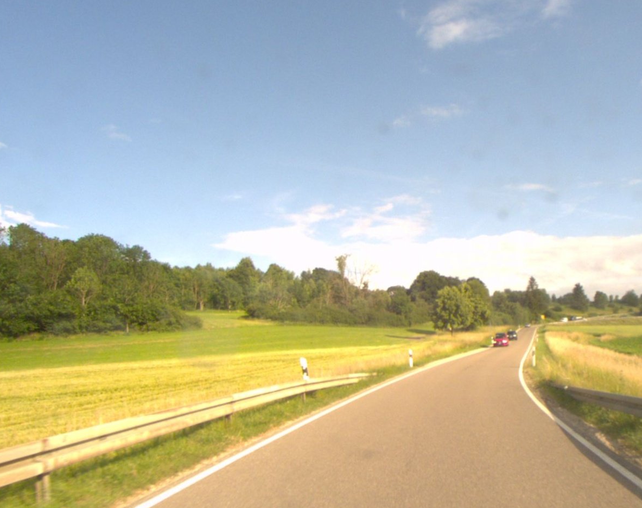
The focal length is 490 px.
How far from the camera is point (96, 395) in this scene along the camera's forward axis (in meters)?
34.4

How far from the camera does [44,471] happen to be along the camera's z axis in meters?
4.72

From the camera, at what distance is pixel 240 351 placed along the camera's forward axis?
71.2 meters

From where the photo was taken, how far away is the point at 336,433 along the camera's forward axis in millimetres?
8906

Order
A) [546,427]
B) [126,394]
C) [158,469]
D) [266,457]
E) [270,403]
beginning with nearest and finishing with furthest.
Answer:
1. [158,469]
2. [266,457]
3. [546,427]
4. [270,403]
5. [126,394]

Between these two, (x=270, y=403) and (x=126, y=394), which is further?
(x=126, y=394)

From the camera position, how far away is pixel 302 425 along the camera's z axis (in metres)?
10.1

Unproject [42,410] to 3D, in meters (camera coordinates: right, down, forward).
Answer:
(-15.27, 8.81, 29.14)

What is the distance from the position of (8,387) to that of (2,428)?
60.5 ft

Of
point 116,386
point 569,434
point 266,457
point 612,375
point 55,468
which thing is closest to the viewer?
point 55,468

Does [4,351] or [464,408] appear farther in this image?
[4,351]

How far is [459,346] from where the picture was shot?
55590mm

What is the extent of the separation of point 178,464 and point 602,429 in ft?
23.3

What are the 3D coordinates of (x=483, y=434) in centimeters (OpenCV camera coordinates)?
(297, 321, 823)

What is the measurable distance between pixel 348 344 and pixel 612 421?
70.1 metres

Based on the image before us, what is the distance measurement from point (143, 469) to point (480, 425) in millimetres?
6162

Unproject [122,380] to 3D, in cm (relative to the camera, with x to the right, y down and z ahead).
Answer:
(-1568, 1027, 4159)

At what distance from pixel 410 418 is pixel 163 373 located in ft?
127

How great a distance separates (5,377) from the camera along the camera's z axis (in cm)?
4647

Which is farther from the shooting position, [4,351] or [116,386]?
[4,351]

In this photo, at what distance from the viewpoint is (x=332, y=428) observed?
945 centimetres

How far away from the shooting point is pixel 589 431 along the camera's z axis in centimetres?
808

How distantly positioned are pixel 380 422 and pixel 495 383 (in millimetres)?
9492
